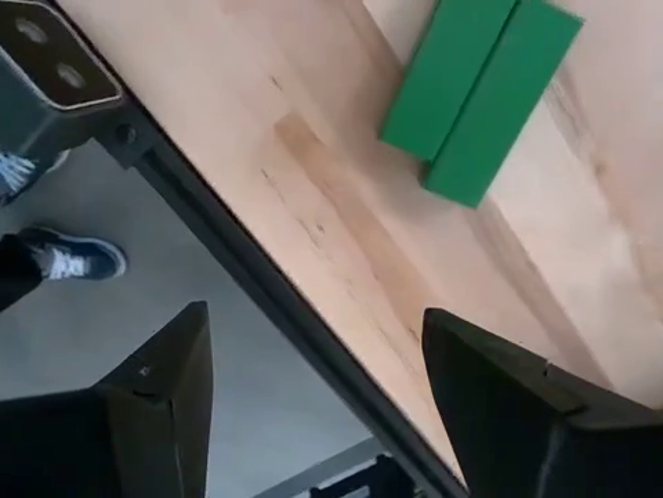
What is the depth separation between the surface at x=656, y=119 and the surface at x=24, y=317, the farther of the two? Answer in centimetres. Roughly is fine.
97 centimeters
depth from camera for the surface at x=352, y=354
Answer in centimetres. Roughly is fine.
23 centimeters
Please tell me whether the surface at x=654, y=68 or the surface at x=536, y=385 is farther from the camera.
The surface at x=654, y=68
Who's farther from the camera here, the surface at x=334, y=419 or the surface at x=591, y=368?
The surface at x=334, y=419
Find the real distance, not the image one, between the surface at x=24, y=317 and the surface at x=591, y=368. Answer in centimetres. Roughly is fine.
133 centimeters
